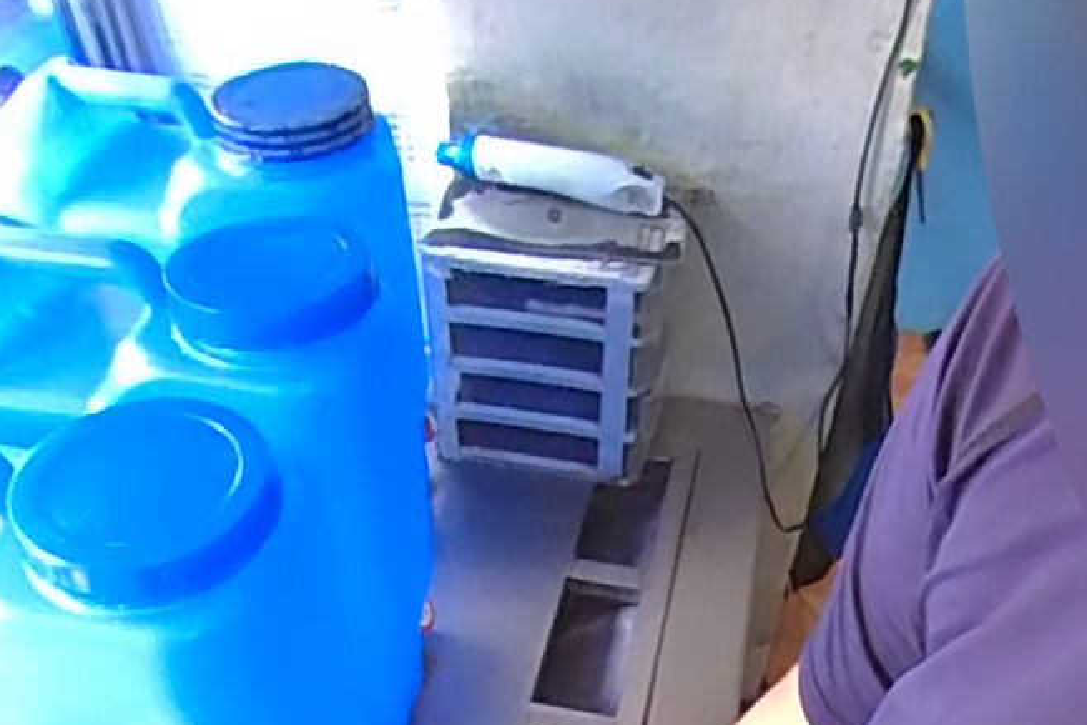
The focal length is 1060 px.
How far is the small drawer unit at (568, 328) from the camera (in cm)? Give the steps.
Endpoints: (556, 196), (510, 466)
True span ≈ 27.7 cm
Span in the image = √((556 - 510)² + (466 - 196)²) = 274 px
Distance from the camera = focal length · true span / span in the image = 1060 · 27.7 / 274 = 107.2 cm
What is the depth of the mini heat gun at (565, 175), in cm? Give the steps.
Endpoints: (439, 144), (665, 195)
True span ≈ 22.5 cm
Span in the image = √((665 - 439)² + (195 - 144)²) = 232 px
Distance from the camera = focal length · true span / span in the image = 1060 · 22.5 / 232 = 102.8 cm
